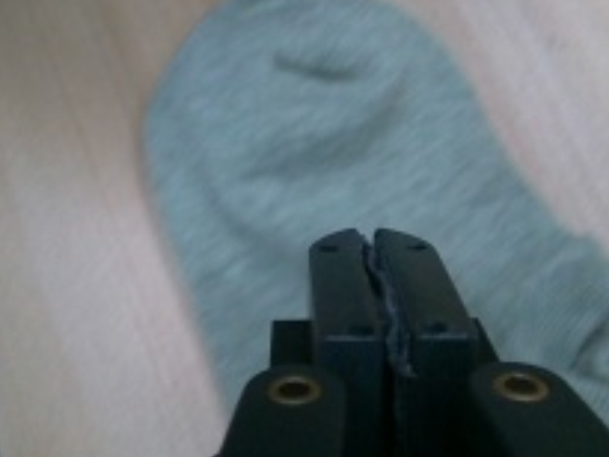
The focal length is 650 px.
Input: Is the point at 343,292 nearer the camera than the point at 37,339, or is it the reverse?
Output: the point at 343,292
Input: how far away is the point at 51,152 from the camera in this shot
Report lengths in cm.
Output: 15.7 cm
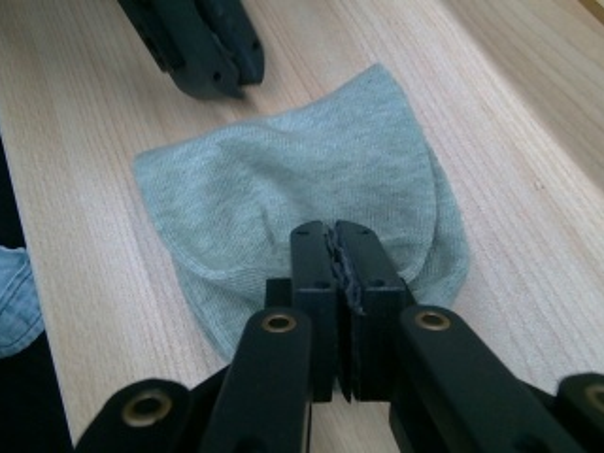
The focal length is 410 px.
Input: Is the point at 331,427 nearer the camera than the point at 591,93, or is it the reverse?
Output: the point at 331,427
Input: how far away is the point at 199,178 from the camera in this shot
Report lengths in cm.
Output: 10.1 cm
